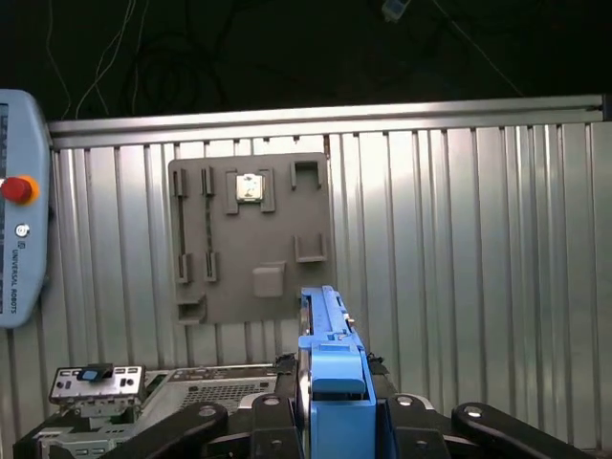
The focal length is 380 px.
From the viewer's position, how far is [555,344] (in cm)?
51.8

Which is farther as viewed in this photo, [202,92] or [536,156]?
[202,92]

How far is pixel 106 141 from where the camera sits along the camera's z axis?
496mm

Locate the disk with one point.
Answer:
(328, 367)

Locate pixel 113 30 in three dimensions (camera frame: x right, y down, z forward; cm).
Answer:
(-67.0, -71.0, 130.2)

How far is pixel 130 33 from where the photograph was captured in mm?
1301

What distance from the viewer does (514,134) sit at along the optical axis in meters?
0.509

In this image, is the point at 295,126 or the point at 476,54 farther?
the point at 476,54

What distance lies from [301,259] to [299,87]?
39.70 inches

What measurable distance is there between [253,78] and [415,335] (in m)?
1.094

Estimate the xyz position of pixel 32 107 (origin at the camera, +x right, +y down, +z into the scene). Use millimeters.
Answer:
(-337, -156, 460)

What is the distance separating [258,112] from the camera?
1.637 ft

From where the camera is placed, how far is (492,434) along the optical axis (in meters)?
0.099

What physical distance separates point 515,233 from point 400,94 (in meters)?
0.952

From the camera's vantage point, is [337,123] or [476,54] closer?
[337,123]

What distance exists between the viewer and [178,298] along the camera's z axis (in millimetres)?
474

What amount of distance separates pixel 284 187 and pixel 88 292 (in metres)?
0.297

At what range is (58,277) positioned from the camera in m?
0.500
